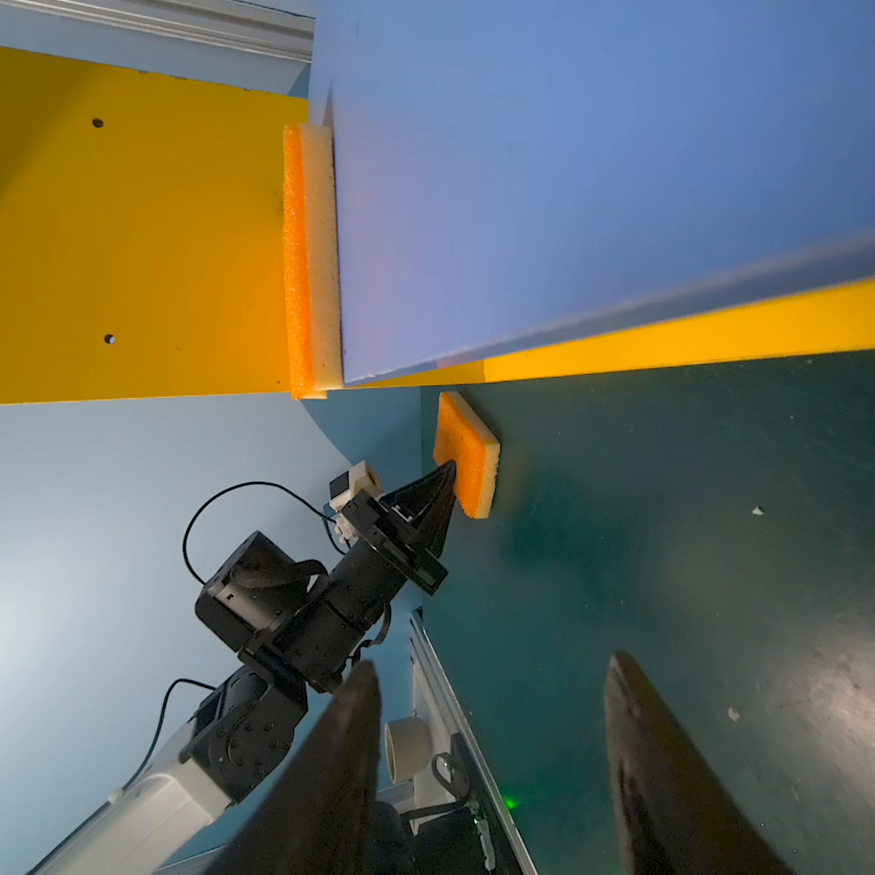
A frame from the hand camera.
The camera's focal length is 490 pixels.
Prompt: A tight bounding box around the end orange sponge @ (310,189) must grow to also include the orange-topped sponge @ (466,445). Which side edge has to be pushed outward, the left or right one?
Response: right

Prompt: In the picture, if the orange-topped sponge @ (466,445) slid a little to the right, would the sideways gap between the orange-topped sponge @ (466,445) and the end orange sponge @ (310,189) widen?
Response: yes

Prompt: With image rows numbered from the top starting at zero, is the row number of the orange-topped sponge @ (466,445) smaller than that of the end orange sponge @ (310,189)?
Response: no

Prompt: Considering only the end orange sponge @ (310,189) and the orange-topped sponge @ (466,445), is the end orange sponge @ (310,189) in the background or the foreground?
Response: the foreground

